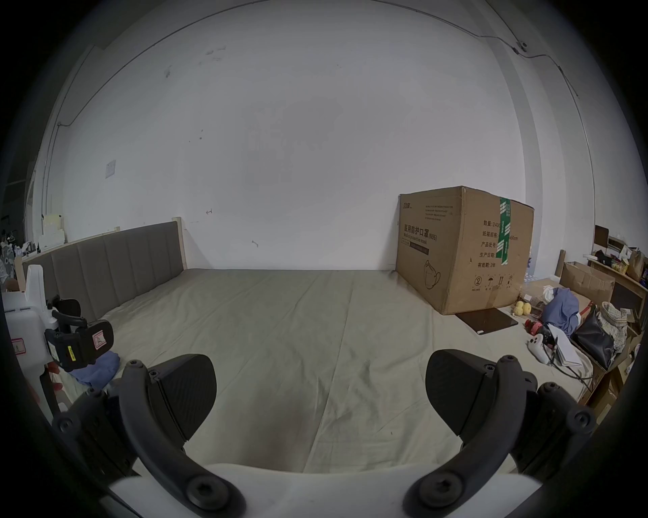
how about pixel <326, 187>, is it farther than 2 m from the camera
Write 1 for yes and 0 for no.
0
Quick one: depth of pixel <279, 267>, in metres?
1.220
Could you estimate how far pixel <306, 203> is from the camera, in metres?
1.122
Compute the depth of pixel <283, 277> in camera coordinates. Give it in metres.
1.054
